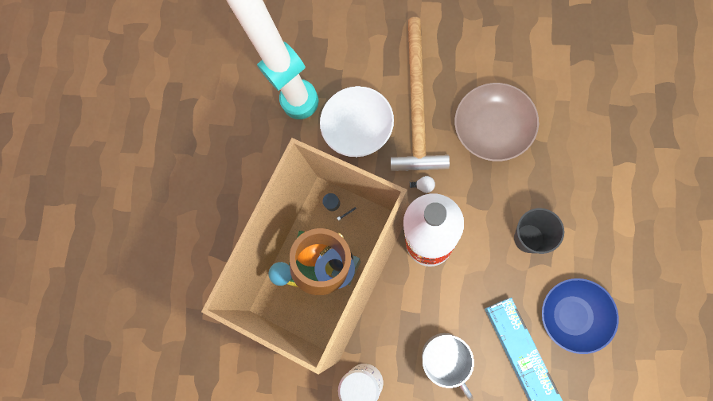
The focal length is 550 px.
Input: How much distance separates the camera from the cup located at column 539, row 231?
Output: 1012 mm
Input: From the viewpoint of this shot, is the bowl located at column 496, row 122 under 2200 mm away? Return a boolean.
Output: true
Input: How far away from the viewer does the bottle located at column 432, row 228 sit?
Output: 754 mm
